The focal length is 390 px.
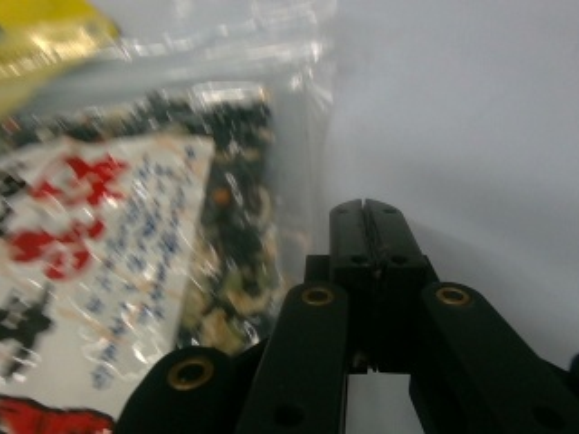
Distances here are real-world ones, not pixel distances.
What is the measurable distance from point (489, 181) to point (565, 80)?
55 millimetres

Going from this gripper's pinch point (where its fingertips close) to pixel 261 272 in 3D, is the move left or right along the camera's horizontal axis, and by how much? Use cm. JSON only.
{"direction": "left", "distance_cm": 2.7}

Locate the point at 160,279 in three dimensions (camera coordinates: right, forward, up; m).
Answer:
(-0.037, 0.118, -0.018)

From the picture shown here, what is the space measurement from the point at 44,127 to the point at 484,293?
0.560 ft

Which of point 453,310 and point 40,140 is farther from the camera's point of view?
point 40,140

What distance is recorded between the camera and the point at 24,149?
15.3 cm

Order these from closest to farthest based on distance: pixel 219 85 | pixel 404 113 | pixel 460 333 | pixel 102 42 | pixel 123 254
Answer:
pixel 460 333, pixel 123 254, pixel 404 113, pixel 219 85, pixel 102 42

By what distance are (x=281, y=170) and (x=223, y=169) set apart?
22 millimetres

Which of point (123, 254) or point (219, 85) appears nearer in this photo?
point (123, 254)

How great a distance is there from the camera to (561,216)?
11.6 centimetres

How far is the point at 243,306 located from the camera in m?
0.116

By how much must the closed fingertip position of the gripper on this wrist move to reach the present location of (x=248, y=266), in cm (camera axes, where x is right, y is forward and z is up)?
(-3.1, 1.6, -1.0)

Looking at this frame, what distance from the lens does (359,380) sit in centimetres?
10.0

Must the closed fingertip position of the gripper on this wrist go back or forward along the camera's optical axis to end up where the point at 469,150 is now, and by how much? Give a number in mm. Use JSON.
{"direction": "forward", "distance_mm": 23}

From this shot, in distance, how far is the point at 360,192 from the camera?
136 millimetres

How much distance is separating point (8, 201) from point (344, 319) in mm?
124

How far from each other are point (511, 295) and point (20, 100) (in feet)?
0.690

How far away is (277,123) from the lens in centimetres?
15.9

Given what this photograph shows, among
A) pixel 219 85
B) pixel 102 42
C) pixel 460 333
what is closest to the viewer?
pixel 460 333

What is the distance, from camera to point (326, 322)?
0.065 metres

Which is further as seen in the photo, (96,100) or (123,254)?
(96,100)

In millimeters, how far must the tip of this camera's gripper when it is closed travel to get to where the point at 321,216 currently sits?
27

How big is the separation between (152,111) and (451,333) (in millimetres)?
134

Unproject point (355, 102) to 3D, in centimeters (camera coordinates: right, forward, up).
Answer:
(2.7, 15.6, 4.6)

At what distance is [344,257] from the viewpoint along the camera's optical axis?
0.264ft

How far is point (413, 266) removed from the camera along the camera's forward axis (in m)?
0.076

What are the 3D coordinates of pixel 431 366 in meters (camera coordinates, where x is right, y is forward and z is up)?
(0.025, 0.066, -0.026)
